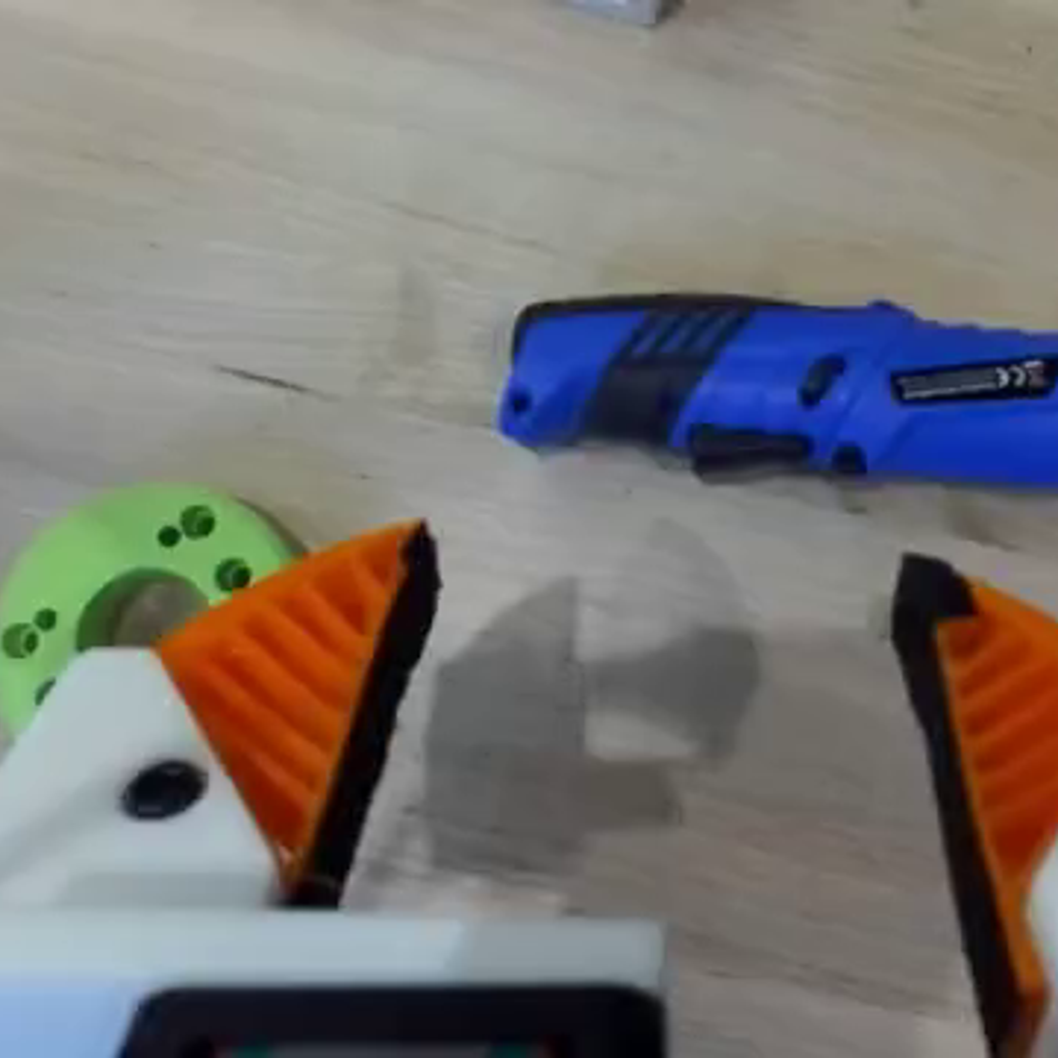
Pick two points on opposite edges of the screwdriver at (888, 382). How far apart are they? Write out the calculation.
Real span: about 4.8 cm
Endpoints: (883, 478), (892, 308)
Span in the image = sqrt((892 - 883)^2 + (478 - 308)^2) = 170 px
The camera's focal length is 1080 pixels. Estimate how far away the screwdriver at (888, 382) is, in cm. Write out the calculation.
Distance from the camera = focal length * real span / span in the image = 1080 * 4.8 / 170 = 30.5 cm
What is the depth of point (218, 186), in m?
0.348
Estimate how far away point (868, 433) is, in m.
0.293
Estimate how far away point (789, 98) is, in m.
0.356
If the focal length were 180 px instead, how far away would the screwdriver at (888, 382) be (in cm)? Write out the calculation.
Distance from the camera = focal length * real span / span in the image = 180 * 4.8 / 170 = 5.1 cm
